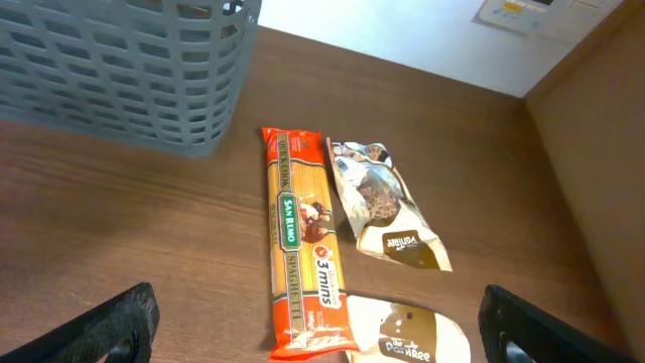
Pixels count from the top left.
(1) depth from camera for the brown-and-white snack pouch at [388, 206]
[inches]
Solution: approximately 17.7 inches
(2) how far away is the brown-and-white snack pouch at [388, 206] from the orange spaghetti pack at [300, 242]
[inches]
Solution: approximately 5.4 inches
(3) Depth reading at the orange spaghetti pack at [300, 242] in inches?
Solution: approximately 15.4 inches
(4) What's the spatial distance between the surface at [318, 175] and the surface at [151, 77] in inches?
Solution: approximately 9.4 inches
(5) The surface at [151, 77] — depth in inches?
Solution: approximately 12.1 inches
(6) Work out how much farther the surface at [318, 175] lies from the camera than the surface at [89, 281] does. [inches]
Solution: approximately 4.6 inches
